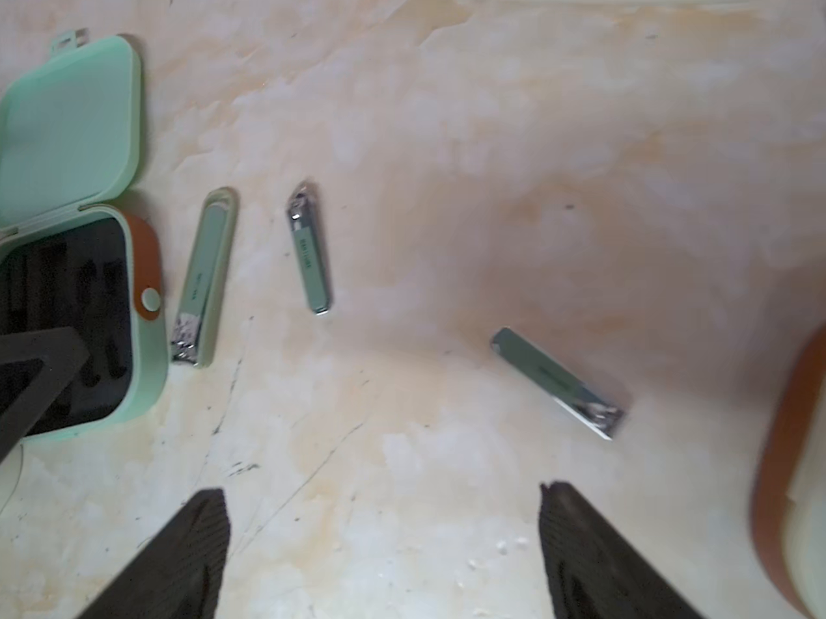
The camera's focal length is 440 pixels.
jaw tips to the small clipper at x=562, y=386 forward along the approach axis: 8 centimetres
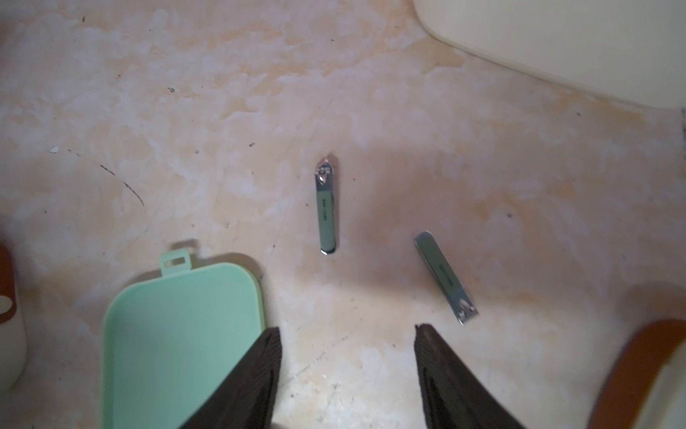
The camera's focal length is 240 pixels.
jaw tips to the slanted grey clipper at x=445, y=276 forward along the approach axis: 6 centimetres
